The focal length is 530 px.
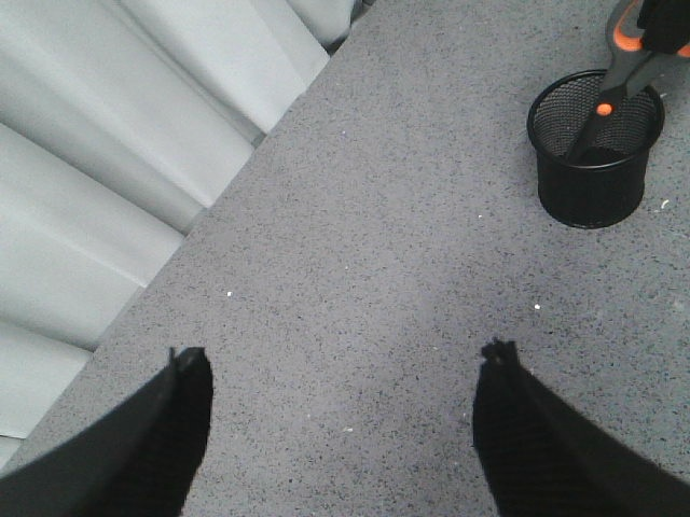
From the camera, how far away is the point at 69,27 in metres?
0.424

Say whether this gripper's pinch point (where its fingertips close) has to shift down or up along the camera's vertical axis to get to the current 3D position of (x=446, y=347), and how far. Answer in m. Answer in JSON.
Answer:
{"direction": "down", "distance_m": 0.059}

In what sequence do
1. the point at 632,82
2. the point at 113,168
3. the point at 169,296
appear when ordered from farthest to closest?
the point at 169,296 → the point at 113,168 → the point at 632,82

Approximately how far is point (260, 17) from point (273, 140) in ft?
0.448

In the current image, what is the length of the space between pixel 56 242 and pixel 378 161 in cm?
31.8

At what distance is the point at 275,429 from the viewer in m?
0.463

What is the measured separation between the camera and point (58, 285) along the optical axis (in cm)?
53.8

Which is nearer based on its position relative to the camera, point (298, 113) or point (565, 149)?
point (565, 149)

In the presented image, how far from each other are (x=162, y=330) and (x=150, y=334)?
0.048 ft

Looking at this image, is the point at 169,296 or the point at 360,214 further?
the point at 169,296

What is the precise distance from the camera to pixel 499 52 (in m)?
0.567

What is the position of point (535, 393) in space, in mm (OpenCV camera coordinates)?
(33, 27, 93)

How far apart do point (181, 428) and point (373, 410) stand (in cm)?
36.7

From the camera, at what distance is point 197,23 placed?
51.3cm

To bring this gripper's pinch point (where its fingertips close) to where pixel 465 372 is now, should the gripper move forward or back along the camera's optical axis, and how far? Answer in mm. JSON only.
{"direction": "forward", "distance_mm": 312}

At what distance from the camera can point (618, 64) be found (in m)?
0.352

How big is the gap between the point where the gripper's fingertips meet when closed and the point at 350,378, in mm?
354

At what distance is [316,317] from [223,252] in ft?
0.465

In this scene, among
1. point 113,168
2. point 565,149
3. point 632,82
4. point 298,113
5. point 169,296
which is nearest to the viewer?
point 632,82

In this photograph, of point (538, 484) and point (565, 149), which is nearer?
point (538, 484)

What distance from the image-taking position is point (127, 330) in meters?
0.572

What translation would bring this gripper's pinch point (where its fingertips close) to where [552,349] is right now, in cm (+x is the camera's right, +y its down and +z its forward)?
(16.0, 5.4, 29.7)

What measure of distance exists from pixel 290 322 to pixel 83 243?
0.208 m

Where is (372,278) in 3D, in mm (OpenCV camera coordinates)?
(25, 39, 497)

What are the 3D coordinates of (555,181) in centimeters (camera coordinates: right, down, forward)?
(16.0, -4.2, 40.7)

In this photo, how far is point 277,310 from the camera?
0.517 meters

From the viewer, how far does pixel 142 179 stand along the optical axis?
55.9 centimetres
